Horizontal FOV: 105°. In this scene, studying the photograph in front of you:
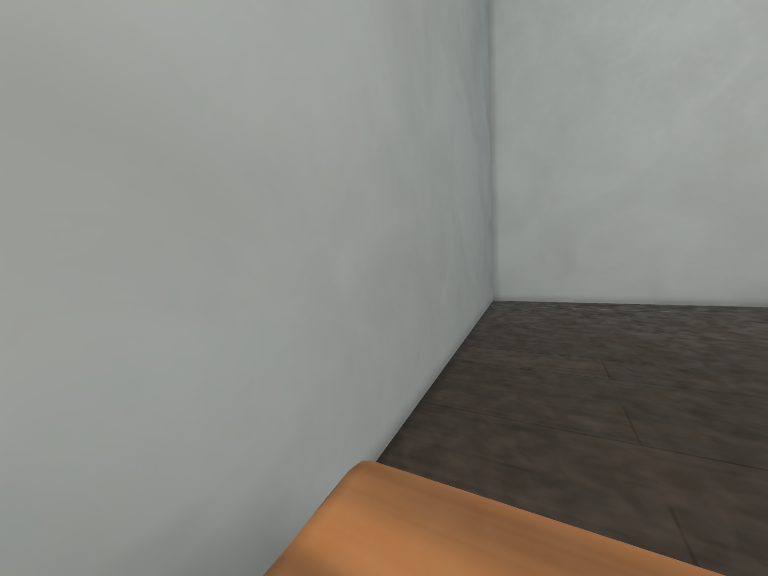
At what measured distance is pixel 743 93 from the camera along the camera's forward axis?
1.239 metres

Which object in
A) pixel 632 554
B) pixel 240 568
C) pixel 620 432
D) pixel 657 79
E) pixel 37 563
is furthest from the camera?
pixel 657 79

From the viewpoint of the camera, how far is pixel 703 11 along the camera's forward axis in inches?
49.35

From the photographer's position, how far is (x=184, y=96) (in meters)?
0.252

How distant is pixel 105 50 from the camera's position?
0.678ft

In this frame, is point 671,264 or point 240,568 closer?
point 240,568

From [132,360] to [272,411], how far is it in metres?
0.157

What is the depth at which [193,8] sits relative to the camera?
258mm

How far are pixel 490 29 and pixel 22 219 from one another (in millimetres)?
2151

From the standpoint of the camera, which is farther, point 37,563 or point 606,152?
point 606,152

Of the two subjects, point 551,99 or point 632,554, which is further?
point 551,99

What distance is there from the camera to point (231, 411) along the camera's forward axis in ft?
0.959

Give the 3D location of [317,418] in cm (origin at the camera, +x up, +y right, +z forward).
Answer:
(-17.9, -9.1, 40.5)

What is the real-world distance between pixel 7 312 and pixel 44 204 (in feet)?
0.220

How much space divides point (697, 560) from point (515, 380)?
469 mm

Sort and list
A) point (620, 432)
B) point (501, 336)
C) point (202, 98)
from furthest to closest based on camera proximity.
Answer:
point (501, 336) → point (620, 432) → point (202, 98)

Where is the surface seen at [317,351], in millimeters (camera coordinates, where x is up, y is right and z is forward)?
(-87, -91, 404)

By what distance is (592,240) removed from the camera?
5.124 feet

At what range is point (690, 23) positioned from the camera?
127.6cm

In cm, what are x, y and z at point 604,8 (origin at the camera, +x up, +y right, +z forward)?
(131.9, 104.1, 139.5)

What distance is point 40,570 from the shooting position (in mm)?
181

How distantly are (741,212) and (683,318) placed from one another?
56.0cm

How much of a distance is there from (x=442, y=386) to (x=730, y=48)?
1.859 m
